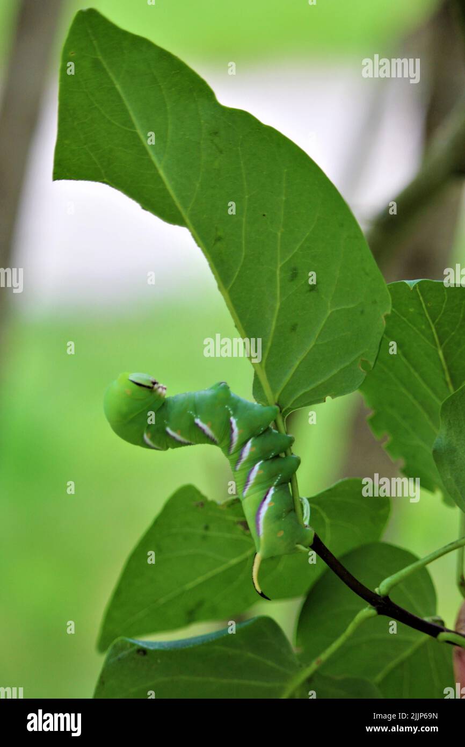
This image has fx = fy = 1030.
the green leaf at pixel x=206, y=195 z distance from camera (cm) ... 19.9
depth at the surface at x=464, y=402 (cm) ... 20.7
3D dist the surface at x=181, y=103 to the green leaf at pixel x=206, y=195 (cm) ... 1.8
